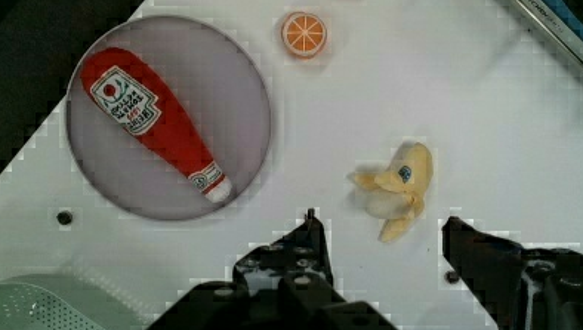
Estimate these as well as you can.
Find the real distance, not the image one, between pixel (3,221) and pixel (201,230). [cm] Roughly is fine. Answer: The distance is about 24 cm.
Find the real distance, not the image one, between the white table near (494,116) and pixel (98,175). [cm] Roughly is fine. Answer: The distance is about 49 cm.
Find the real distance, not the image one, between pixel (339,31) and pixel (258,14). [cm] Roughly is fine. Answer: The distance is about 10 cm.
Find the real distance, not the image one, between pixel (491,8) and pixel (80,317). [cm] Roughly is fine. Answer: The distance is about 62 cm.
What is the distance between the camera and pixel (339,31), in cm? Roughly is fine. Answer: It's about 57 cm away.
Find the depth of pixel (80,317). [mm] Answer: Approximately 536 mm.
